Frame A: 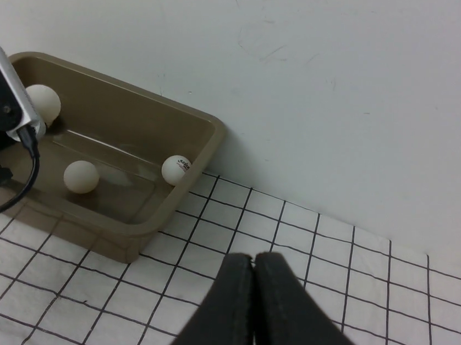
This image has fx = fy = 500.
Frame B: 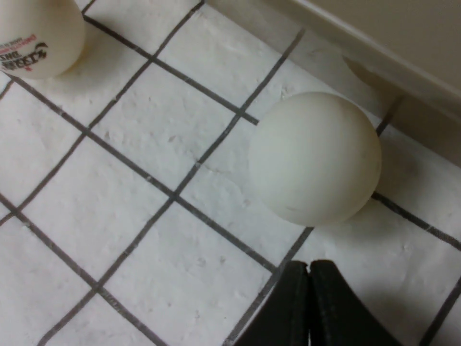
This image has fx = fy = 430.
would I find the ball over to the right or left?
right
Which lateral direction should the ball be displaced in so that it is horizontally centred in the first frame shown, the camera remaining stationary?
right
